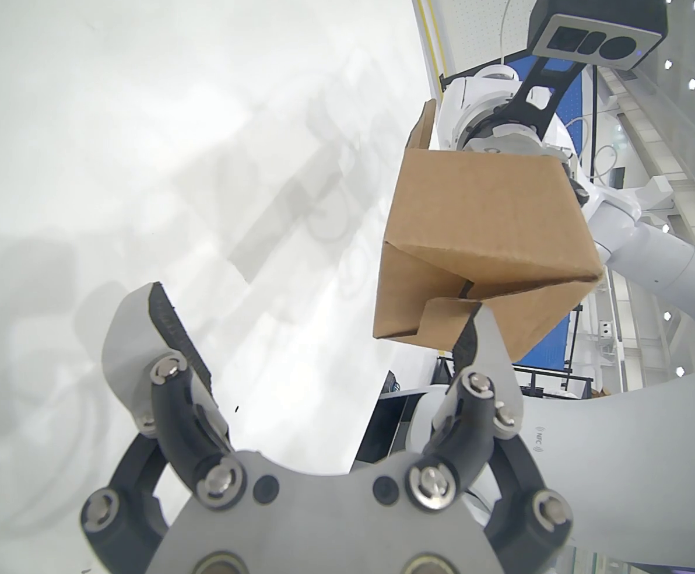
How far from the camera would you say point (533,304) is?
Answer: About 4.5 in.
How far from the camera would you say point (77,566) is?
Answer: About 4.5 in.
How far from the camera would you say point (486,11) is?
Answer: About 83.1 in.
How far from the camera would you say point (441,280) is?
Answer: About 4.7 in.
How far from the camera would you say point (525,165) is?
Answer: About 5.4 in.
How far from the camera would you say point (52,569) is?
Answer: About 4.2 in.
